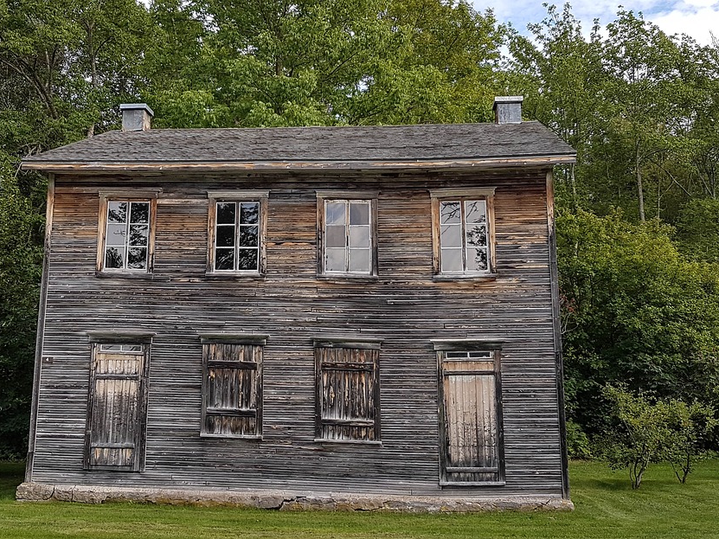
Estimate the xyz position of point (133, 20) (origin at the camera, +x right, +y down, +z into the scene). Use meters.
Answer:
(-9.68, -10.67, 29.31)

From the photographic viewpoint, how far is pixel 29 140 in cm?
2647

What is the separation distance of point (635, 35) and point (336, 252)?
24204mm

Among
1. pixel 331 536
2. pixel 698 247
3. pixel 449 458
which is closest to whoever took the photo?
pixel 331 536

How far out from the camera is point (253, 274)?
13658 millimetres

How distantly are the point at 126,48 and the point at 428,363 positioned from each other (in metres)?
22.5

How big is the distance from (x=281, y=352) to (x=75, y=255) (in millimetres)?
4641

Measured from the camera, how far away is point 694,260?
2456 centimetres

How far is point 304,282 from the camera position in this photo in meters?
13.6

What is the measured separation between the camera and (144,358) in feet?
44.3

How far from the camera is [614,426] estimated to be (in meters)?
22.3

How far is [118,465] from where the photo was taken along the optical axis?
1319cm

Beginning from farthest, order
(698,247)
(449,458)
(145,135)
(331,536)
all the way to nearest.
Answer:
(698,247) > (145,135) > (449,458) > (331,536)

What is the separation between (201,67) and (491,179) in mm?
15829

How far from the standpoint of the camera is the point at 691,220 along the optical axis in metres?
31.2

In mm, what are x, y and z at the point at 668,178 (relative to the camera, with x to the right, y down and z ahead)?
(15253, -4491, 34555)

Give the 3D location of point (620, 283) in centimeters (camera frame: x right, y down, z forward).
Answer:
(868, 46, 2321)

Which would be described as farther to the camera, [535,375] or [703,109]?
[703,109]

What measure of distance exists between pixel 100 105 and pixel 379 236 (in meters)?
19.4

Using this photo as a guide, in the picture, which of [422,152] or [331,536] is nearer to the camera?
[331,536]

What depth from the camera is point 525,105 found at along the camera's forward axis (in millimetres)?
31105

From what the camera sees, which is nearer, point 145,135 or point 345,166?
point 345,166

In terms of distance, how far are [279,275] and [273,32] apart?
50.7ft
